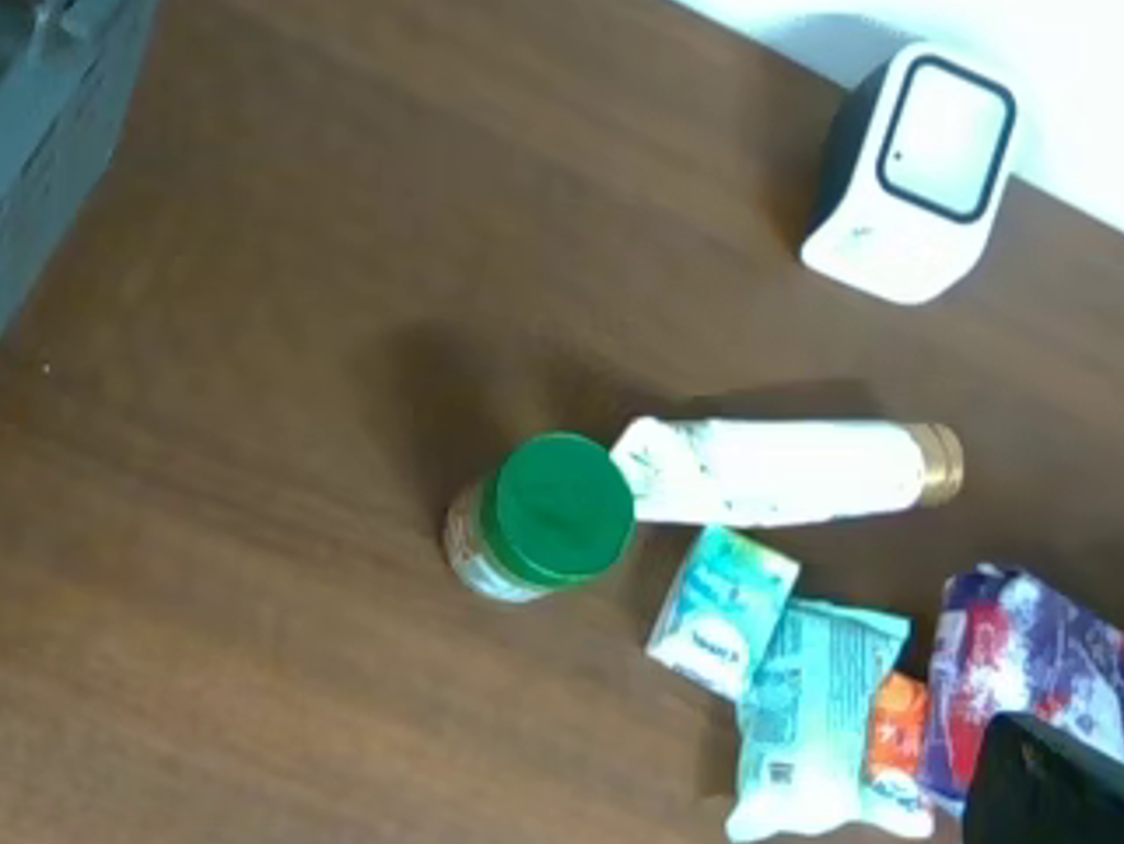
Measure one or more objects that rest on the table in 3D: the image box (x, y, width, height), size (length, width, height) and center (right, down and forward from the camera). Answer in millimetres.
1. jar with green lid: [445, 434, 189, 168], [68, 63, 87], [-20, 52, 544] mm
2. teal snack packet: [725, 602, 185, 242], [132, 70, 36], [120, 151, 602] mm
3. teal snack packet: [648, 525, 154, 179], [76, 54, 35], [77, 96, 602] mm

